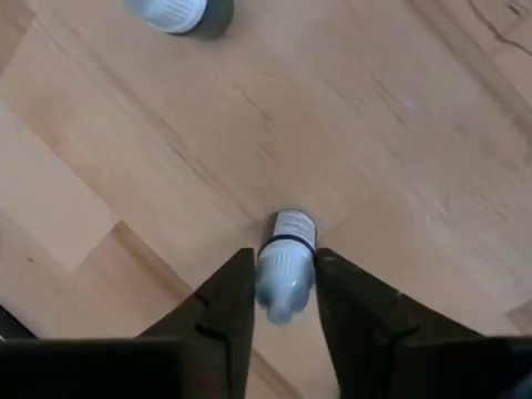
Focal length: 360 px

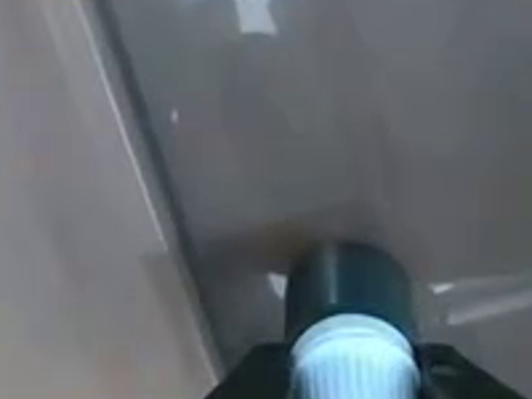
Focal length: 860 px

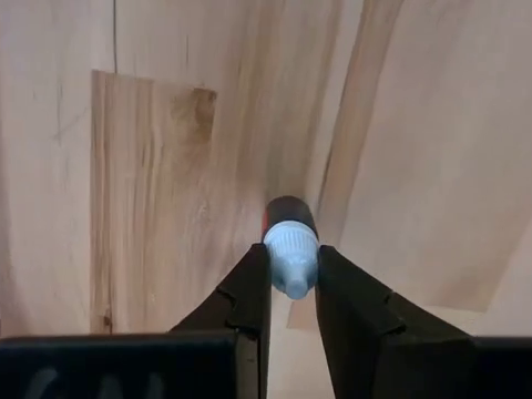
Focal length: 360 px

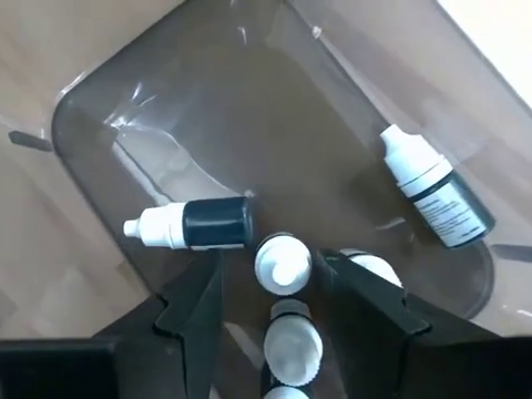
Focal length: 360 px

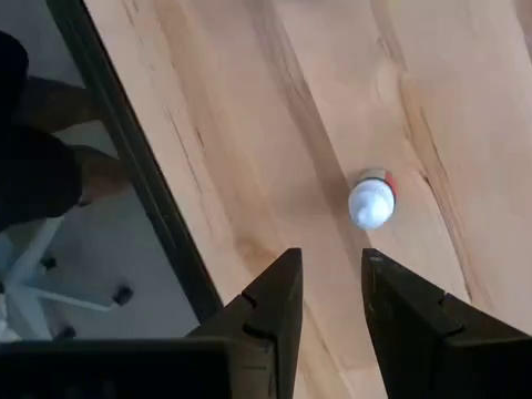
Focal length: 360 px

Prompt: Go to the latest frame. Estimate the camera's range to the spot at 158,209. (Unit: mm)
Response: The depth is 210 mm.

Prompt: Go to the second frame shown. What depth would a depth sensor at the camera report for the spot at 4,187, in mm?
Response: 129 mm, roughly.

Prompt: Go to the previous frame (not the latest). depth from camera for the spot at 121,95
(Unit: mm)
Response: 155 mm or so.

